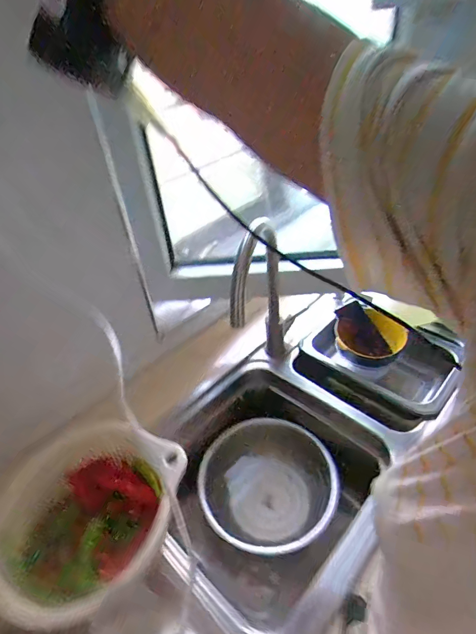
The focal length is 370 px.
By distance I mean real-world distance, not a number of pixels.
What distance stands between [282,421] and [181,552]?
0.336 meters

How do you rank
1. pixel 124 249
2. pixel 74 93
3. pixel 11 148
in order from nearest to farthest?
1. pixel 74 93
2. pixel 11 148
3. pixel 124 249

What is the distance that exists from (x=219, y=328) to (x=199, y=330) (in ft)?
0.146

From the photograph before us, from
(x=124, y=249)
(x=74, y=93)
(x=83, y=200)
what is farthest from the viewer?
(x=124, y=249)

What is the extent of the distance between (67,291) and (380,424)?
24.94 inches

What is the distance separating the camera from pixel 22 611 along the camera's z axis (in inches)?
16.80

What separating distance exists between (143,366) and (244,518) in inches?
14.47

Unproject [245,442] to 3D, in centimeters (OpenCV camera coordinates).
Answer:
(1.7, 27.2, 81.0)

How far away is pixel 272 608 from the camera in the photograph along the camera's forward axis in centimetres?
63.8

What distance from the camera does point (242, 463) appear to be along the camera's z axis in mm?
794

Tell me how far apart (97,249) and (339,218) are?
21.58 inches

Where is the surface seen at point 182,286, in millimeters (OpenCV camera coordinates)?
(-115, -63, 779)

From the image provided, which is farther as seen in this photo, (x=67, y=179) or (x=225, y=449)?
(x=225, y=449)

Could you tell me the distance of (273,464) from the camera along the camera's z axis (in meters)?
0.795

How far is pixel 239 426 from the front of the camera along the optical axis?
82.0 centimetres

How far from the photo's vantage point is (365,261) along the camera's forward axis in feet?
0.889

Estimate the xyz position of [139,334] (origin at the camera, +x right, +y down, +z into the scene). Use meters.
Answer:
(-0.206, 0.038, 0.784)

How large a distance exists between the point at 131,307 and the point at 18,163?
12.14 inches

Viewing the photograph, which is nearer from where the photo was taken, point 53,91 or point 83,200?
point 53,91

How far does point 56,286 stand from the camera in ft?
2.286

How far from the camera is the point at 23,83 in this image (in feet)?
1.608

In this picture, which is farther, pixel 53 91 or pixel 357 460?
pixel 357 460

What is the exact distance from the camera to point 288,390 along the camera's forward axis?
2.649ft
